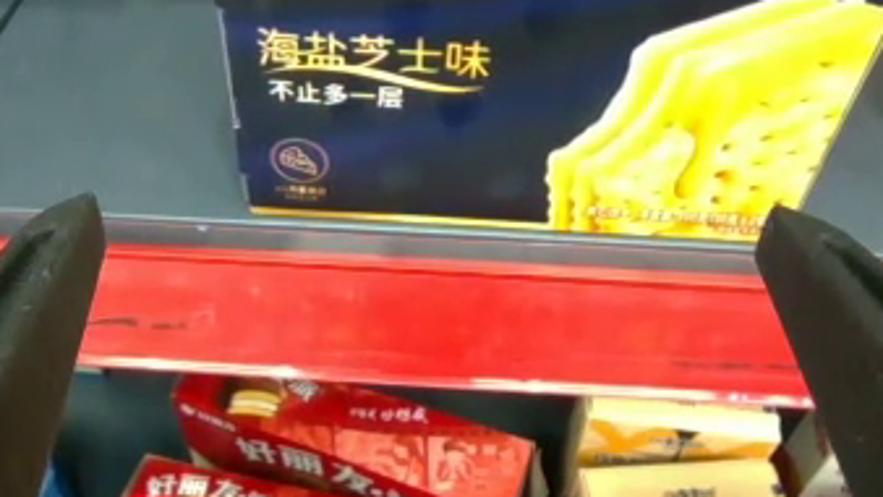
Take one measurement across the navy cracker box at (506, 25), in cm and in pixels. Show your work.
True span ≈ 15.1 cm
Edges: (223, 14), (880, 40)
Span in pixels = √((880 - 223)² + (40 - 14)²) = 658 px
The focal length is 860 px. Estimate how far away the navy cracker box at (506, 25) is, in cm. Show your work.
Distance from the camera = focal length × true span / span in pixels = 860 × 15.1 / 658 = 19.7 cm
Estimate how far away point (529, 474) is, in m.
0.528
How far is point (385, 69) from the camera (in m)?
0.209
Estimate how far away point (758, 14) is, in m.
0.190
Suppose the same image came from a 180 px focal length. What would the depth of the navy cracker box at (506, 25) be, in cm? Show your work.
Distance from the camera = focal length × true span / span in pixels = 180 × 15.1 / 658 = 4.1 cm
